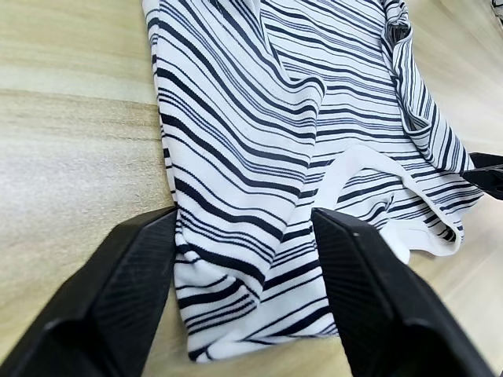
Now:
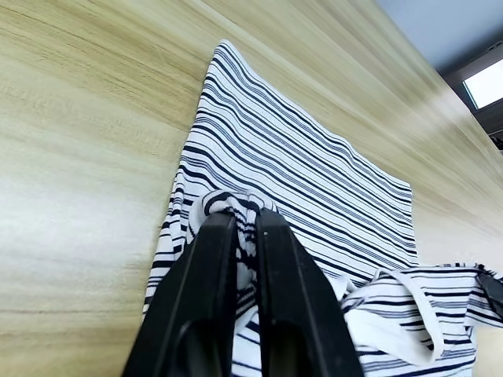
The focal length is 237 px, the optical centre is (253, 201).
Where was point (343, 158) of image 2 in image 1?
out of view
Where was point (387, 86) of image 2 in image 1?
out of view
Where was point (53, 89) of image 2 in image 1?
out of view
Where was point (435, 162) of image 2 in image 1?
out of view
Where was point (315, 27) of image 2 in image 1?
out of view
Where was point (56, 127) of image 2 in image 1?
out of view
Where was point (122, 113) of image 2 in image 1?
out of view
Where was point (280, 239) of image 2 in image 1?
on the gripper
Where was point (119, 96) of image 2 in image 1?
out of view
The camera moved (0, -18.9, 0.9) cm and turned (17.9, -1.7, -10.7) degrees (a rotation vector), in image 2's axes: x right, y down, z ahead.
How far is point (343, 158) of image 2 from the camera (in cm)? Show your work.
In image 1: out of view, so can't triangulate
Depth ≈ 27.0 cm
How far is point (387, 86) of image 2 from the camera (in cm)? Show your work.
In image 1: out of view, so can't triangulate
Depth ≈ 46.3 cm
